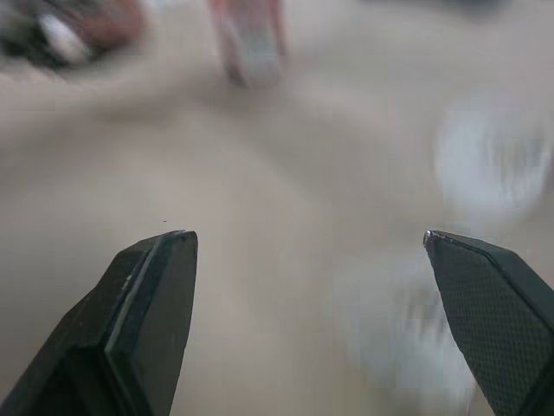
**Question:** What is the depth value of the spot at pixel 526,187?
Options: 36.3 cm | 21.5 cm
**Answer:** 21.5 cm

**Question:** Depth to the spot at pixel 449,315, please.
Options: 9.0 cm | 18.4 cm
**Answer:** 9.0 cm

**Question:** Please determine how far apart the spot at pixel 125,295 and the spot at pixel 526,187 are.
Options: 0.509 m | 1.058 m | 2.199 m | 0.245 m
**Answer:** 0.245 m

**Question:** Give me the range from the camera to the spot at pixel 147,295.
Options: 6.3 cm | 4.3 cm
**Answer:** 6.3 cm

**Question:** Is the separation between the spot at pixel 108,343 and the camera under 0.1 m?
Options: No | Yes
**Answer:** Yes

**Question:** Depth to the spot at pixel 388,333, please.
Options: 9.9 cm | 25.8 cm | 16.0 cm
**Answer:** 16.0 cm

